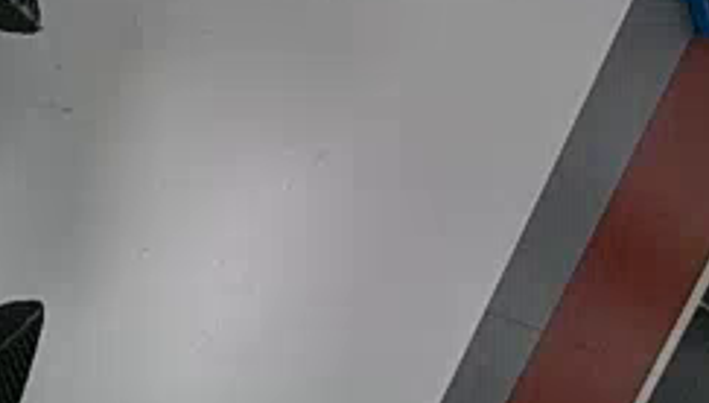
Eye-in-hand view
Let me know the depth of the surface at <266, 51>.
9.6 inches
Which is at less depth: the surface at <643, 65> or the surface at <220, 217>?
The surface at <220, 217>
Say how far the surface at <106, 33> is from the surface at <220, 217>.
3.4 inches
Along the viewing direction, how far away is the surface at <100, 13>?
7.9 inches
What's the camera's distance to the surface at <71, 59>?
7.9 inches
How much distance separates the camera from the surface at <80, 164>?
8.4 inches
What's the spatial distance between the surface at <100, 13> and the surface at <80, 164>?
2.1 inches
